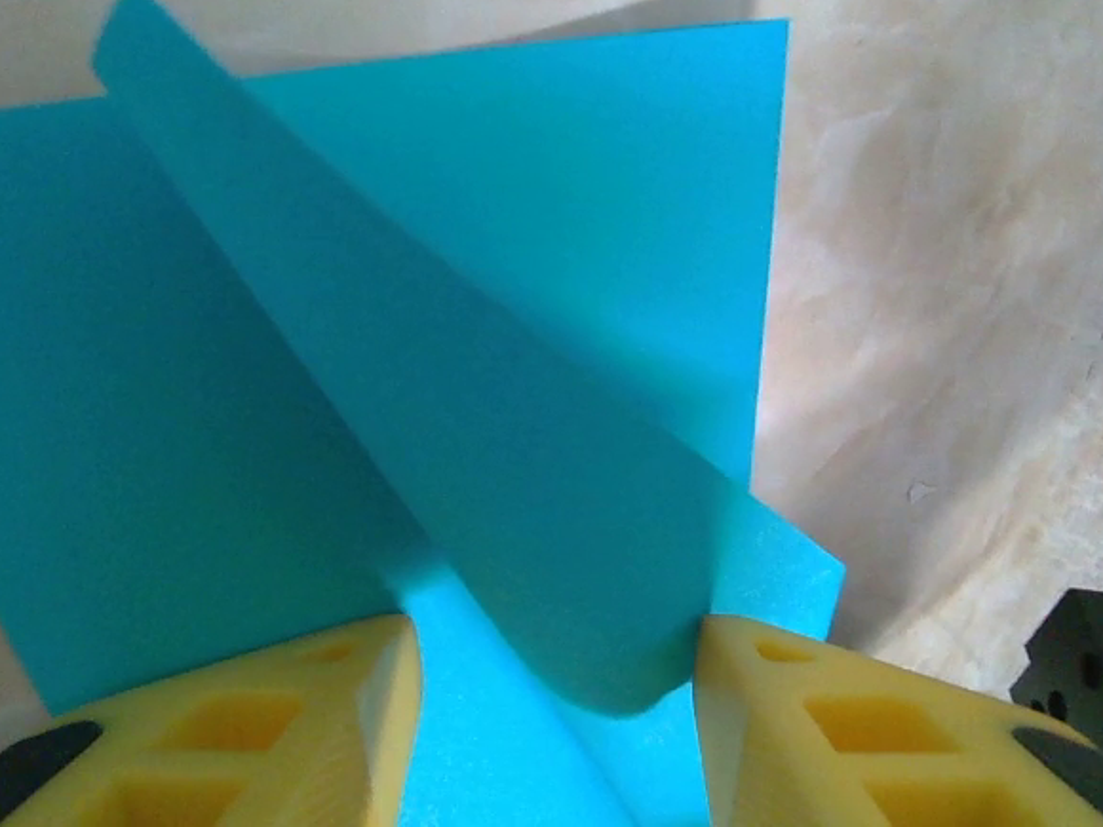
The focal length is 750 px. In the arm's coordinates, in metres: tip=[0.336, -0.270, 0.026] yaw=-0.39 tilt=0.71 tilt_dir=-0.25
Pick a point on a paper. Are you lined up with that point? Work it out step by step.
Paper: pixel (508, 318)
Where the gripper would land if lowered straight down: (551, 650)
Error right in the picture ≈ -0.005 m
Error up in the picture ≈ 0.043 m
Picture right, in the arm's axes = (cos(yaw), sin(yaw)) = (cos(-0.39), sin(-0.39)) = (0.925, -0.380)
Picture up, in the arm's axes = (-sin(yaw), cos(yaw)) = (0.380, 0.925)
Move = error right × picture right + error up × picture up = -0.005 × (0.925, -0.380) + 0.043 × (0.380, 0.925) = (0.012, 0.042) m
Target = tip + move = (0.336, -0.270) + (0.012, 0.042) = (0.348, -0.228) m
Length of the move = √(0.012² + 0.042²) = 0.044 m
Lined up (within 0.02 m)? 0.044 ≥ 0.02, so no
